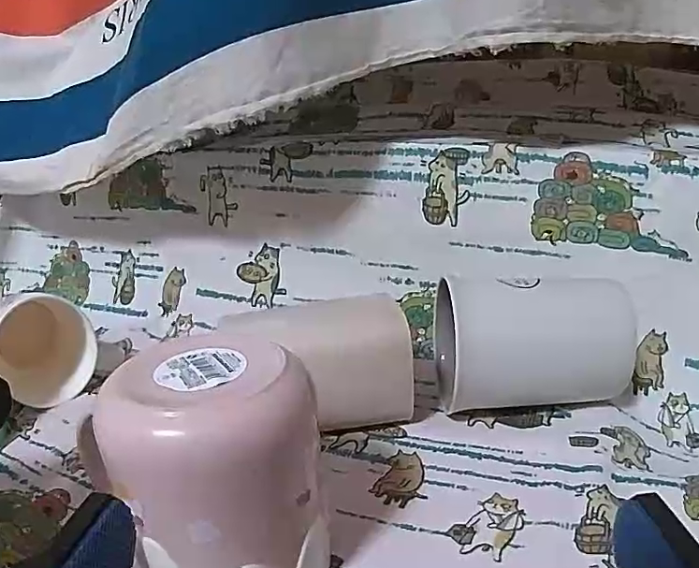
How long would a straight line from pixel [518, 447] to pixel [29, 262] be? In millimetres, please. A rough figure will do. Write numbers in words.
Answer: five hundred fifty-four millimetres
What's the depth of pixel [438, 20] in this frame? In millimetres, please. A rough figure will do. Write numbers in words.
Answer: three hundred forty millimetres
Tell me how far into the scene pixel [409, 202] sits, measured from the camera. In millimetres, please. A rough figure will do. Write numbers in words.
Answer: four hundred twelve millimetres
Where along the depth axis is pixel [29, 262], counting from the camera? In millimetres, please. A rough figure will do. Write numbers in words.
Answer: five hundred eighty-four millimetres
